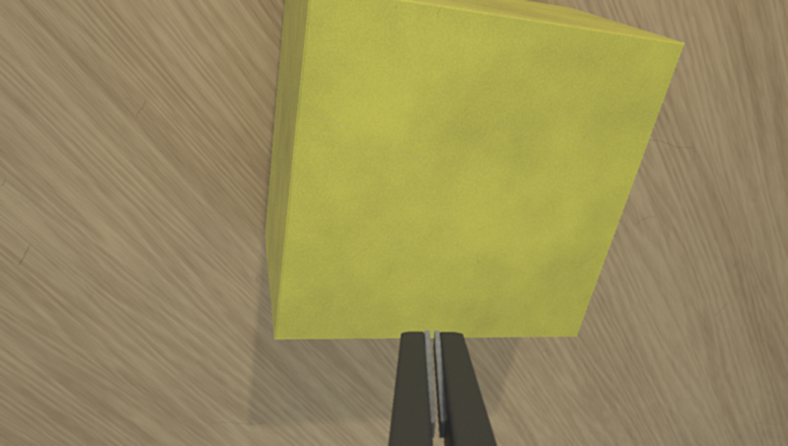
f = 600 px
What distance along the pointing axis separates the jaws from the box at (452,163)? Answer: 11.0 cm.
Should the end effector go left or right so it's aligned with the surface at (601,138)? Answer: Right.
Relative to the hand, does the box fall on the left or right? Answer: Right.
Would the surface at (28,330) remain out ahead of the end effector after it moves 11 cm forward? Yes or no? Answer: Yes.
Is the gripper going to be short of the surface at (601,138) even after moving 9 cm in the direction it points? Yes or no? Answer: Yes.
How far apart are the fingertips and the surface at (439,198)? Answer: 11.1 cm.
